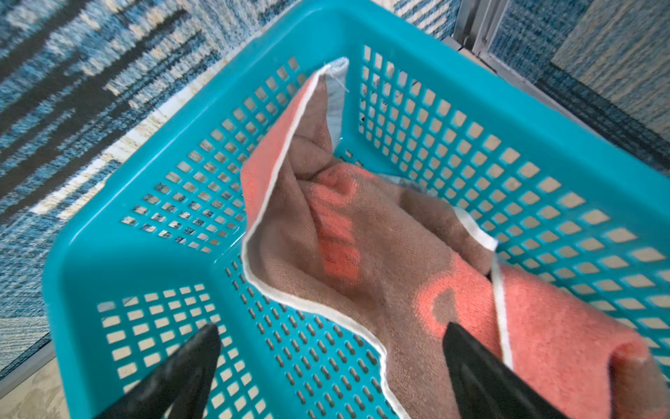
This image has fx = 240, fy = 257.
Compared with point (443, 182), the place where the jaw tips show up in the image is lower.
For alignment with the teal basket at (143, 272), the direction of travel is left.
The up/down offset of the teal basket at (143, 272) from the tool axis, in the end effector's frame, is 38 mm down.
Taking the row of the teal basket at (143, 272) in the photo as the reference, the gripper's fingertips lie below it.
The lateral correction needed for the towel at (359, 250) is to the right.
